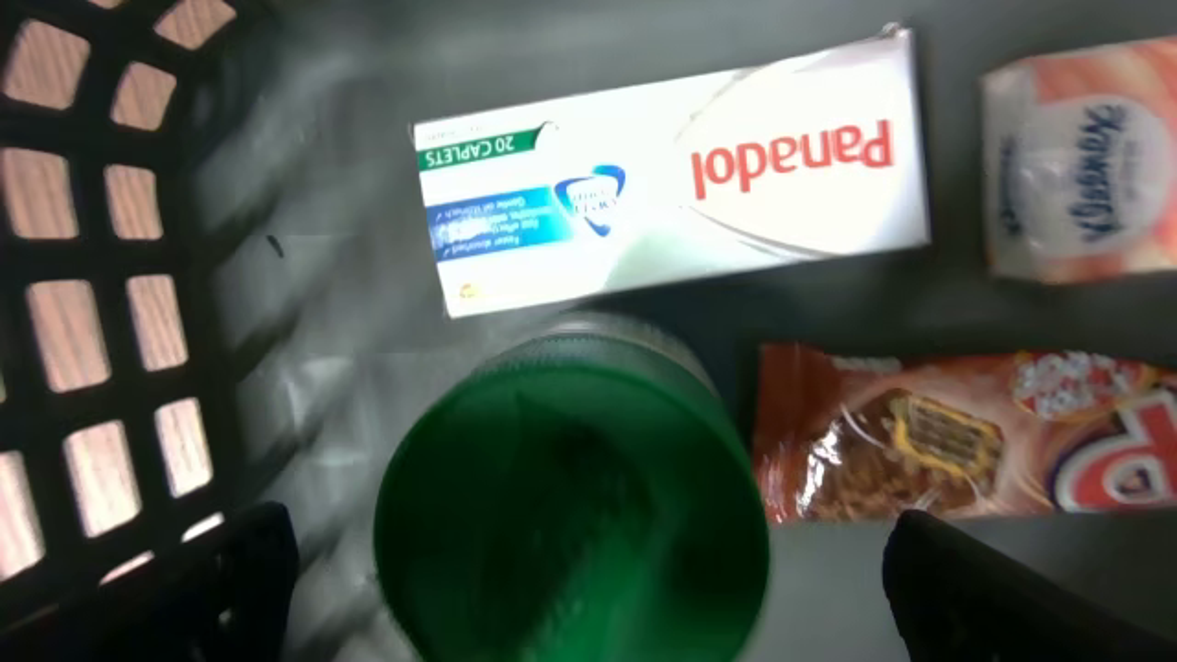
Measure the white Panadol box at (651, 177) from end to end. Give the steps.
True size ≈ 12.0 cm
Opposite edges: (427, 212), (918, 136)
Size in pixels = √((918 − 427)² + (212 − 136)²) = 497 px
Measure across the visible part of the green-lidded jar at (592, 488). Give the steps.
True size ≈ 5.6 cm
Opposite edges: (381, 488), (754, 488)
Size in pixels = 754 − 381 = 373 px
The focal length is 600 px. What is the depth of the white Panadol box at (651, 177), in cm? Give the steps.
Distance from the camera = focal length × true size ÷ size in pixels = 600 × 12.0 ÷ 497 = 14.5 cm
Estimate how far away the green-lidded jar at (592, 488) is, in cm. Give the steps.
Distance from the camera = focal length × true size ÷ size in pixels = 600 × 5.6 ÷ 373 = 9.0 cm
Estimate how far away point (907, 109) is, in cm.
13.9
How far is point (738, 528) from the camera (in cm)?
8.8
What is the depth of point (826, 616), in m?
0.18
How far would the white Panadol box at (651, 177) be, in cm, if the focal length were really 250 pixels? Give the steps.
Distance from the camera = focal length × true size ÷ size in pixels = 250 × 12.0 ÷ 497 = 6.0 cm
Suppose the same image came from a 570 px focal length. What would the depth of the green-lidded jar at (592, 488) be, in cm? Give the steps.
Distance from the camera = focal length × true size ÷ size in pixels = 570 × 5.6 ÷ 373 = 8.6 cm
